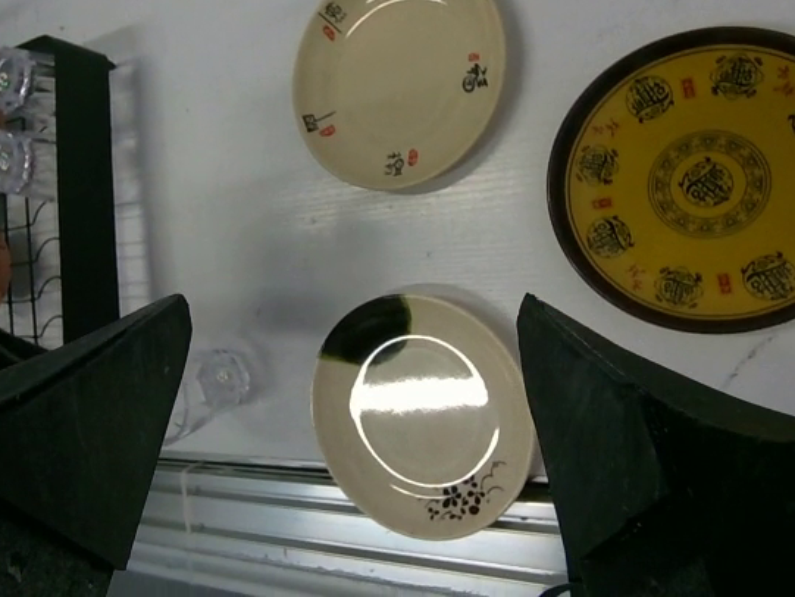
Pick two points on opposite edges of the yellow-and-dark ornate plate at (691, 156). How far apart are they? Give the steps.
True size ≈ 15.1 cm
Edge pixels: (689, 33), (689, 330)
Apparent size = 330 - 33 = 297 px
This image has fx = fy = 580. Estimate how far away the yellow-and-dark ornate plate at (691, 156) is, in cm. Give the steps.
Distance = focal length * true size / apparent size = 580 * 15.1 / 297 = 29.5 cm
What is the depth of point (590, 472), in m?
0.10
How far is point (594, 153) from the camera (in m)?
0.32
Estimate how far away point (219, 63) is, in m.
0.46
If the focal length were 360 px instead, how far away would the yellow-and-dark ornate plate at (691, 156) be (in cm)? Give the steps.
Distance = focal length * true size / apparent size = 360 * 15.1 / 297 = 18.3 cm
